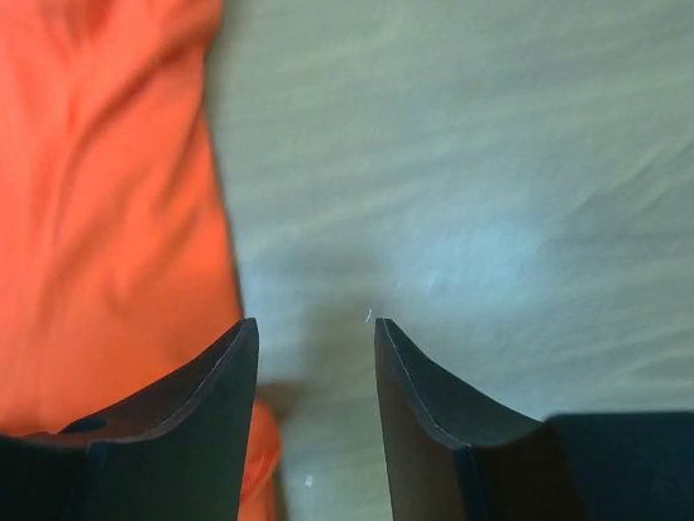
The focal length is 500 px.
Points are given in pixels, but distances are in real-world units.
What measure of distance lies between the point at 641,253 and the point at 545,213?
43 mm

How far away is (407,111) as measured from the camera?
0.213m

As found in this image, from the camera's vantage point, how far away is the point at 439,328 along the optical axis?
207 mm

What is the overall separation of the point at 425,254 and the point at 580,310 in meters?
0.068

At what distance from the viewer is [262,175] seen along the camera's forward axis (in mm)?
213

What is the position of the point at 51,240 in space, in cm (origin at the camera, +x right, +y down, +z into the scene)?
(-13.0, -0.9, 21.4)

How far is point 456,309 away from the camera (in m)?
0.208

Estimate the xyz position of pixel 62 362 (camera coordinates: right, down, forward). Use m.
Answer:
(-0.124, 0.044, 0.210)

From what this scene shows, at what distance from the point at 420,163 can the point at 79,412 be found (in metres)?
0.179

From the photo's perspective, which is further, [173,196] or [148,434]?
[173,196]

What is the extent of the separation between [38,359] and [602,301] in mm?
242

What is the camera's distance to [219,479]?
101mm

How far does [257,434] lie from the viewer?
195 millimetres

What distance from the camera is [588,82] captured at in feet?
0.695

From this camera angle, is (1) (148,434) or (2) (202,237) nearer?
(1) (148,434)

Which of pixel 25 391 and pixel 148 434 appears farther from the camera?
pixel 25 391

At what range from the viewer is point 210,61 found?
21.7 cm

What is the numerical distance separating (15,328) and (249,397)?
0.467 ft

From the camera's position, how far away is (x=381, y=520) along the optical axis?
20.3cm

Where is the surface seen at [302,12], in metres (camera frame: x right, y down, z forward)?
(-0.019, -0.109, 0.217)

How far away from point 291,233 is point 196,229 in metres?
0.041
